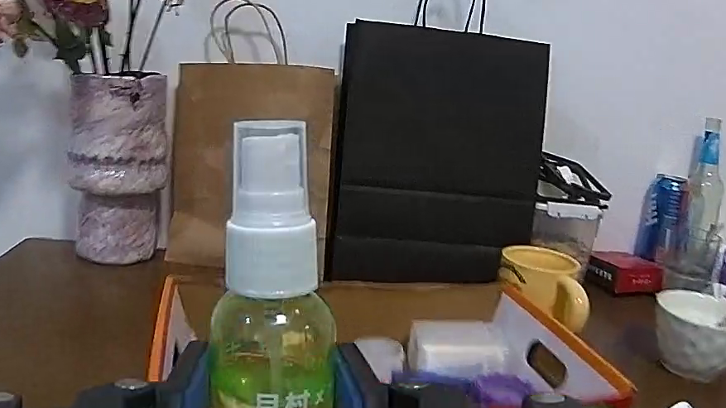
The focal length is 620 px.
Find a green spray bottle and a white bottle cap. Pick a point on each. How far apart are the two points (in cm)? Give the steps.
Green spray bottle: pixel (270, 334), depth ≈ 13.3 cm
White bottle cap: pixel (270, 230), depth ≈ 13.4 cm
Difference in the image plane ≈ 2.3 cm
Depth difference = 13.4 − 13.3 = 0.1 cm
Total distance = √(difference in the image plane² + depth difference²) = √(2.3² + 0.1²) = 2.3 cm
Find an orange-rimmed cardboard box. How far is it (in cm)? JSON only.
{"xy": [362, 309], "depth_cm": 56.0}
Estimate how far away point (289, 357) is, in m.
0.132
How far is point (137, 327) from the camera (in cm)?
59.2
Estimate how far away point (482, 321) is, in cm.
54.8
